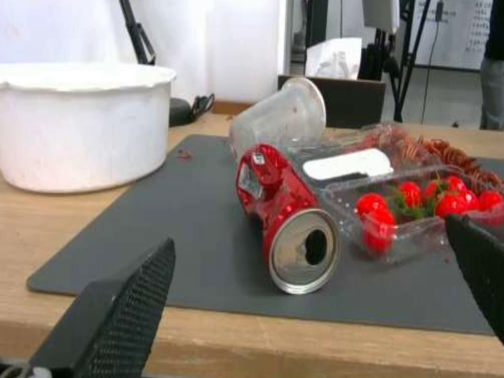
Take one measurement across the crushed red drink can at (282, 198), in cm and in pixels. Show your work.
Actual span ≈ 13.2 cm
Edges: (260, 144), (319, 288)
Apparent span = √((319 - 260)² + (288 - 144)²) = 156 px
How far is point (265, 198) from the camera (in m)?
0.285
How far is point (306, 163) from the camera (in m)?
0.399
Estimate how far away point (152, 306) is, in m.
0.101
